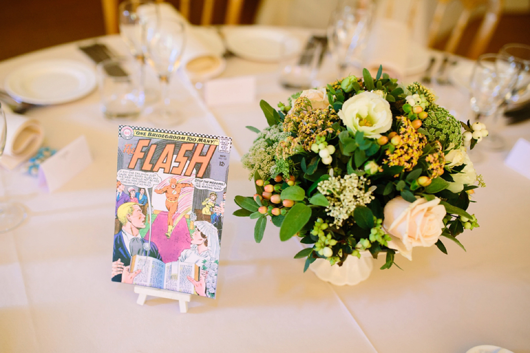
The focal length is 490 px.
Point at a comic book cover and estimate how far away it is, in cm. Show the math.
Location: (169, 209)
Opposite edges: (169, 289), (170, 132)
Size in the image = √((170 − 169)² + (289 − 132)²) = 157 px
Real size ≈ 16.9 cm
Distance from the camera = focal length × real size / size in the image = 490 × 16.9 / 157 = 52.7 cm
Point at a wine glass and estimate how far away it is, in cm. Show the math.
Location: (164, 58)
Opposite edges: (162, 16), (167, 123)
Size in the image = √((167 − 162)² + (123 − 16)²) = 107 px
Real size ≈ 16.8 cm
Distance from the camera = focal length × real size / size in the image = 490 × 16.8 / 107 = 76.9 cm
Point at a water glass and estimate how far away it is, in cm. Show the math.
Location: (121, 88)
Opposite edges: (117, 58), (125, 118)
Size in the image = √((125 − 117)² + (118 − 58)²) = 61 px
Real size ≈ 10.2 cm
Distance from the camera = focal length × real size / size in the image = 490 × 10.2 / 61 = 81.9 cm
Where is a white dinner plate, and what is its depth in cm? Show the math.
Location: (51, 82)
Opposite edges: (5, 85), (95, 79)
Size in the image = √((95 − 5)² + (85 − 79)²) = 90 px
Real size ≈ 14.9 cm
Distance from the camera = focal length × real size / size in the image = 490 × 14.9 / 90 = 81.1 cm
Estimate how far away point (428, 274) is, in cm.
60.0
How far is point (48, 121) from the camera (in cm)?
74.1
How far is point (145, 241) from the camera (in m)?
0.53
